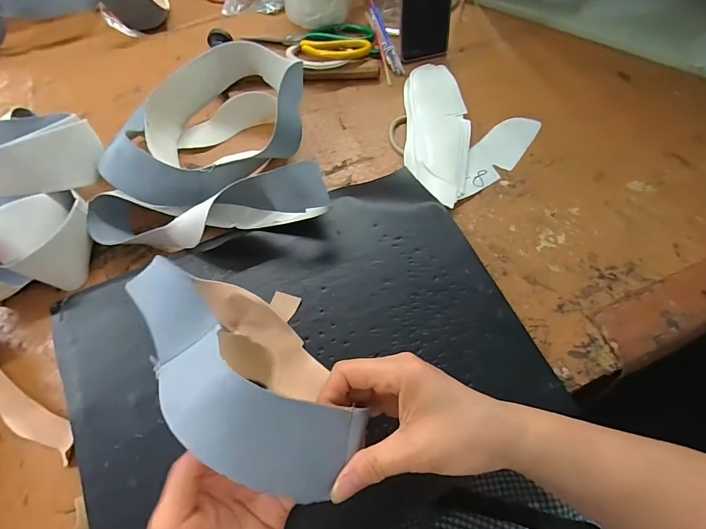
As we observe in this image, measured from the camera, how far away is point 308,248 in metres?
0.416

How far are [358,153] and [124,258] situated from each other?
0.303m

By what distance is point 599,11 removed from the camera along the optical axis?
60.4cm

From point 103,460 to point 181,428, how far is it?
0.147 metres

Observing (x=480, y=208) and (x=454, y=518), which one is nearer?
(x=454, y=518)

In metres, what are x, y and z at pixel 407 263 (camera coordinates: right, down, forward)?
(0.058, -0.001, 0.406)

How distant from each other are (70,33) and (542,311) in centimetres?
79.6

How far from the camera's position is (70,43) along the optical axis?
58.8cm

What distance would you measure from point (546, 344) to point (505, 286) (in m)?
0.072

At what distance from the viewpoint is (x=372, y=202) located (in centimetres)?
43.7

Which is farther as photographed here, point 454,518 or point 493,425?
point 454,518

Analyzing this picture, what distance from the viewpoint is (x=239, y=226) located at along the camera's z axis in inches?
16.54

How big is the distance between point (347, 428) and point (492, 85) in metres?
0.506

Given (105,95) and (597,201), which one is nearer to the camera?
(597,201)

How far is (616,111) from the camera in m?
0.509

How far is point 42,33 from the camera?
59.2 cm

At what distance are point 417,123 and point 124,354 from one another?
1.384 feet

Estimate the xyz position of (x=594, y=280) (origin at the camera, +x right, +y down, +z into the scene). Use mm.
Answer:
(267, 17, 424)

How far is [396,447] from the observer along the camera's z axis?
0.238 m

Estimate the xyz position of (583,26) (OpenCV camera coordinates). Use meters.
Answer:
(0.370, -0.383, 0.615)

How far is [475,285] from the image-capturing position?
398mm

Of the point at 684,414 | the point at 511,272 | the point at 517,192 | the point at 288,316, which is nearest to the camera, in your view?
the point at 288,316

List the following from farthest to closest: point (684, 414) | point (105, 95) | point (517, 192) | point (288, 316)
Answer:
1. point (684, 414)
2. point (105, 95)
3. point (517, 192)
4. point (288, 316)
